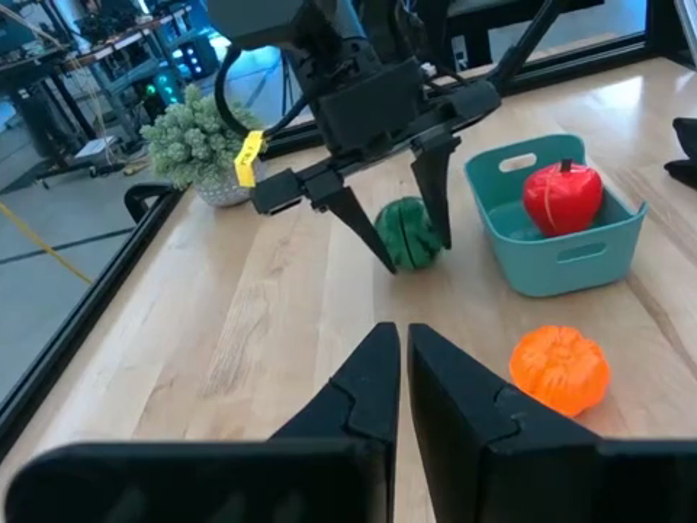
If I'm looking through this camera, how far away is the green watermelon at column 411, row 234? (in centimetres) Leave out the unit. 36.8
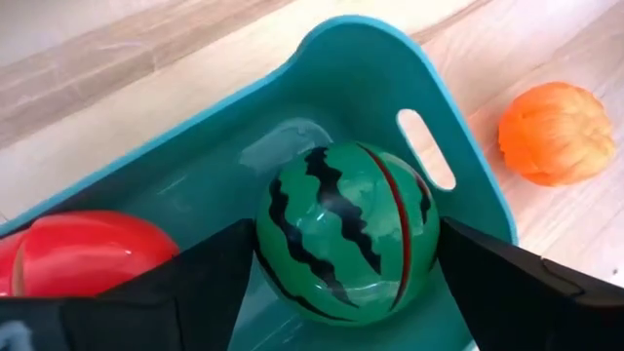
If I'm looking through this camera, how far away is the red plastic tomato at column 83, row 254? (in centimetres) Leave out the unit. 7.2
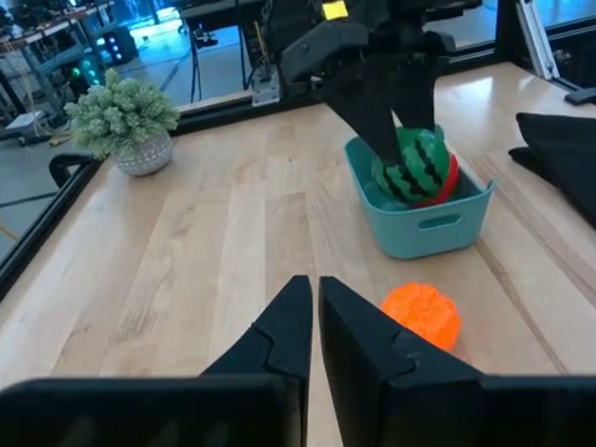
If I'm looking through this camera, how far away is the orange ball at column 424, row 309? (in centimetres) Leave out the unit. 26.6
